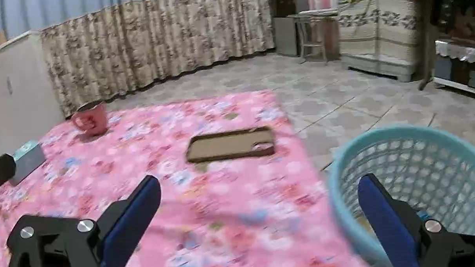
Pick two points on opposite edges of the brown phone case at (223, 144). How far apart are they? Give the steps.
Actual span ≈ 15.0 cm
Endpoints: (187, 148), (274, 140)
Apparent span = sqrt((274 - 187)^2 + (148 - 140)^2) = 87 px
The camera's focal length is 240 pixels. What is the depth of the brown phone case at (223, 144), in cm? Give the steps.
Depth = focal length * actual span / apparent span = 240 * 15.0 / 87 = 41.4 cm
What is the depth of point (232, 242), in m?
0.221
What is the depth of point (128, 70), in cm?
220.4
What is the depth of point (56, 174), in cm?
34.1
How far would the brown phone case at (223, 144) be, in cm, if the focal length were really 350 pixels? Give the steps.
Depth = focal length * actual span / apparent span = 350 * 15.0 / 87 = 60.3 cm
